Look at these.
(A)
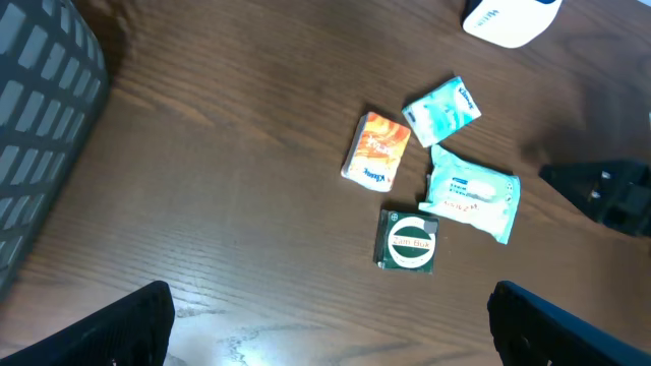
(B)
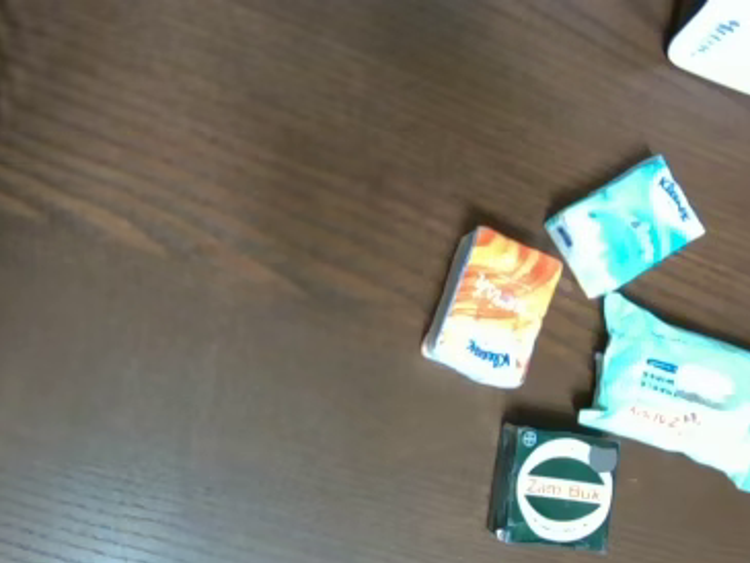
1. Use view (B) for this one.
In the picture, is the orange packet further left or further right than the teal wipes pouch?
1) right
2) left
2
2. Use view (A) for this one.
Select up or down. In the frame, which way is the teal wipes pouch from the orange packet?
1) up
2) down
2
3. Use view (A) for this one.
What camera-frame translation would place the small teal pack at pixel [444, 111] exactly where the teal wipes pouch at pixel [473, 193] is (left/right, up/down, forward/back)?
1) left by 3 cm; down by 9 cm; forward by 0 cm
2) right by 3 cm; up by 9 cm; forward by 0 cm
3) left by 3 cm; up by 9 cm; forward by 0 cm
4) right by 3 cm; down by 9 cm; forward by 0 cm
4
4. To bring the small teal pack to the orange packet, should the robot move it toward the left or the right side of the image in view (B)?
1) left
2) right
1
